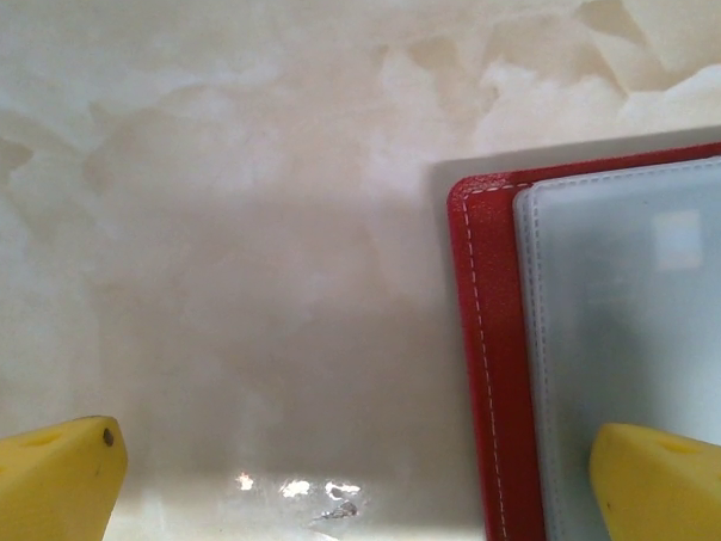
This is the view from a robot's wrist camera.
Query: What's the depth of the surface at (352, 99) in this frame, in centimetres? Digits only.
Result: 10.0
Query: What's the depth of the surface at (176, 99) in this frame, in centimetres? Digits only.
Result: 10.1
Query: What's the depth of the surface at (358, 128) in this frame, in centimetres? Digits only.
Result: 10.0
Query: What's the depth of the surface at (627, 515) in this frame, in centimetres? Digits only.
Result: 8.4
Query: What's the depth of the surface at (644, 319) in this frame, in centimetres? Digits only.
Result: 9.6
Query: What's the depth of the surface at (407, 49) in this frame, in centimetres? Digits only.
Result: 9.9
